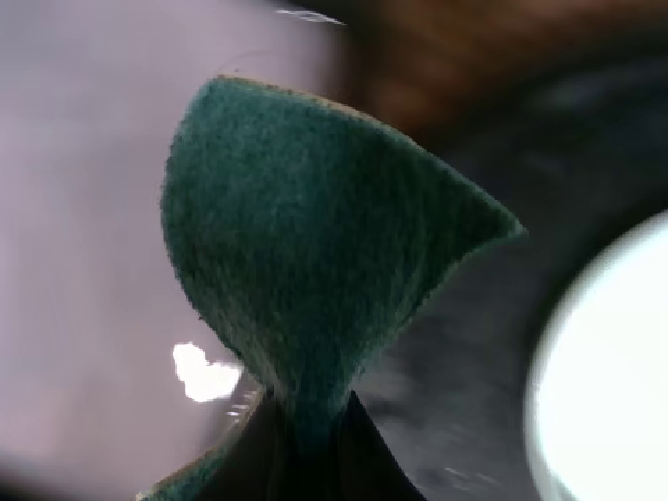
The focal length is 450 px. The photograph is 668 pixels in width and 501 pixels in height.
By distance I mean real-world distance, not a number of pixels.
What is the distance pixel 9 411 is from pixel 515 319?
239 mm

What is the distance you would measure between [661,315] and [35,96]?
299mm

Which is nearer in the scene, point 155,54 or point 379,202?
point 379,202

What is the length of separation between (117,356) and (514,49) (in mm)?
223

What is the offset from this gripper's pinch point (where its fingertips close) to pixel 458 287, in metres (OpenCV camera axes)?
(0.062, -0.017, 0.114)

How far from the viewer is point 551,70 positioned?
0.200 meters

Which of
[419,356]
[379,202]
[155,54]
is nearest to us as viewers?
[379,202]

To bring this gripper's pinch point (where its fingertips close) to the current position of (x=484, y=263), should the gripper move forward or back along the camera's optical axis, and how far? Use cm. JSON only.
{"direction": "forward", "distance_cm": 11.3}

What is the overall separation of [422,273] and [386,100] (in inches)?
5.17

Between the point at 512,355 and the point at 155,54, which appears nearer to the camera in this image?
the point at 155,54

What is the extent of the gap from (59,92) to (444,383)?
21.5cm

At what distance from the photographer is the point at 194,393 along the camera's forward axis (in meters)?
0.204

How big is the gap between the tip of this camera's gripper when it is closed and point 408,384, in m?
0.127

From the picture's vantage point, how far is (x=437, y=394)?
21.4 centimetres

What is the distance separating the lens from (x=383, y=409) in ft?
0.694

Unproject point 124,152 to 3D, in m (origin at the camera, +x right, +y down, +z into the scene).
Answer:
(-0.091, -0.043, 0.192)

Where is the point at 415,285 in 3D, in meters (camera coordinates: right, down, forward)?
(0.015, 0.007, 0.085)

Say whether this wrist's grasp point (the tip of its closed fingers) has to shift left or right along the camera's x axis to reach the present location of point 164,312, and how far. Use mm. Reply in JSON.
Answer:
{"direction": "left", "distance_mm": 70}

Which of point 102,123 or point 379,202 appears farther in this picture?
point 102,123

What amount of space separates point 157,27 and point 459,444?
232mm

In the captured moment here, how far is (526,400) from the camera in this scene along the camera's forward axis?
0.217 m

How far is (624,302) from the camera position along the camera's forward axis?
216 millimetres

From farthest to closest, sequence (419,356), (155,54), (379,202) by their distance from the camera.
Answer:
(419,356)
(155,54)
(379,202)

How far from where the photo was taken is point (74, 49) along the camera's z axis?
0.606 ft

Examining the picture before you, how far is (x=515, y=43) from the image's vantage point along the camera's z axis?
0.652 feet

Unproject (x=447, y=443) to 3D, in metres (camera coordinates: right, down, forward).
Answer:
(0.054, 0.092, 0.217)

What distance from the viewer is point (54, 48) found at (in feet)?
0.604
